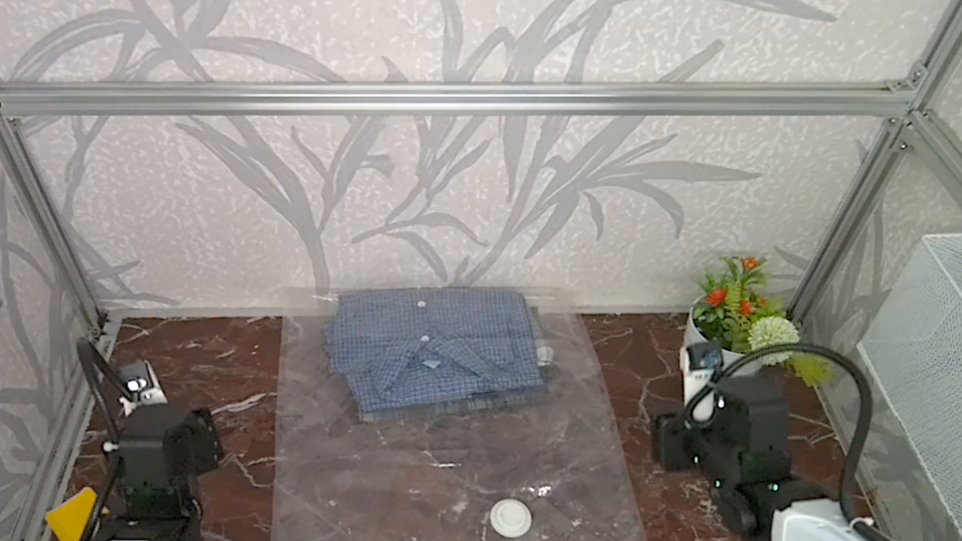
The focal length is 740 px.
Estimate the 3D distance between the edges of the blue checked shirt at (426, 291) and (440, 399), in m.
0.199
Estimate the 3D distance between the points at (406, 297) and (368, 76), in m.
0.352
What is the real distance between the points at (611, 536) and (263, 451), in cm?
49.4
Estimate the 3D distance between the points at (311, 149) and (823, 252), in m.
0.801
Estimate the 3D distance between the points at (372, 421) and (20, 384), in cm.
51.1
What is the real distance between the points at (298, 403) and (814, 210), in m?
0.833
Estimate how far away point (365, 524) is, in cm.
99.7
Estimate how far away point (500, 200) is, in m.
1.114
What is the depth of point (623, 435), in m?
1.072
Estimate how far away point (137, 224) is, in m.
1.131
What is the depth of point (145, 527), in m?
0.655
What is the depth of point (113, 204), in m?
1.104
